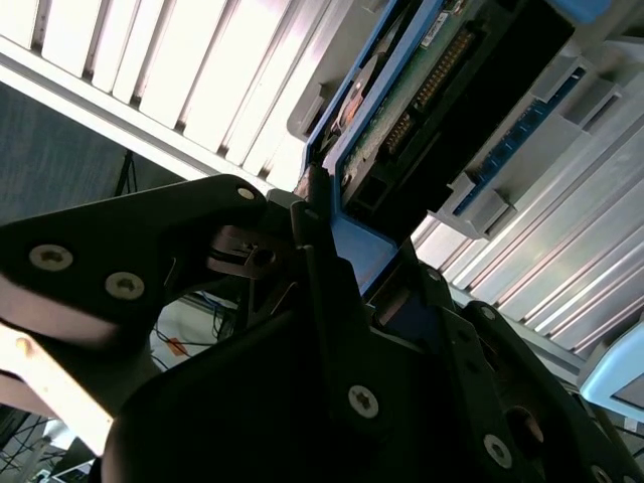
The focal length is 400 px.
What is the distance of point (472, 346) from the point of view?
91 millimetres

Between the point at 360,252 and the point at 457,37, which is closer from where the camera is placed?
the point at 457,37

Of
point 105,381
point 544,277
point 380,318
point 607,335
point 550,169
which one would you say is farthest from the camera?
point 607,335

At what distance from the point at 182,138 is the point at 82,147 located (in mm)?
1098

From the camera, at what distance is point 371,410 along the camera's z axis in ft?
0.210

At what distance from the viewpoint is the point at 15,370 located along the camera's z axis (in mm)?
70

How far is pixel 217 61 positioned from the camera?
307 millimetres

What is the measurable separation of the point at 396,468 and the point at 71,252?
66mm

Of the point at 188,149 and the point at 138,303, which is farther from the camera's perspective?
the point at 188,149

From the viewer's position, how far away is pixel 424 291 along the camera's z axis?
0.113 meters

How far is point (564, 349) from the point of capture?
0.450 metres

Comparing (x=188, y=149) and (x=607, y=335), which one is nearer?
(x=188, y=149)

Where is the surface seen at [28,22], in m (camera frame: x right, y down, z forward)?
(-0.220, -0.163, 0.297)

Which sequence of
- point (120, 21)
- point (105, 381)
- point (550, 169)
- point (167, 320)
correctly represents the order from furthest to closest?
point (167, 320), point (550, 169), point (120, 21), point (105, 381)

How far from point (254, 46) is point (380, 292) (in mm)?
243

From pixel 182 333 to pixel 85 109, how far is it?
121.0 cm

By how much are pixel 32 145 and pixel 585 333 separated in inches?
58.49

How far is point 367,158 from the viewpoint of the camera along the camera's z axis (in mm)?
127

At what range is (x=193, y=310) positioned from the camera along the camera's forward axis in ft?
4.474

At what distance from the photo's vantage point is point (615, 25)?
0.908 ft

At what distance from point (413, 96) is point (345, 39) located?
208 millimetres

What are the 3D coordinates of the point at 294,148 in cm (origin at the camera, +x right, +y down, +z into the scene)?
(-2.3, -7.8, 34.1)

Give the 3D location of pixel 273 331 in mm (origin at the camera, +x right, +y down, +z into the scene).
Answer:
(-9, 18, 77)
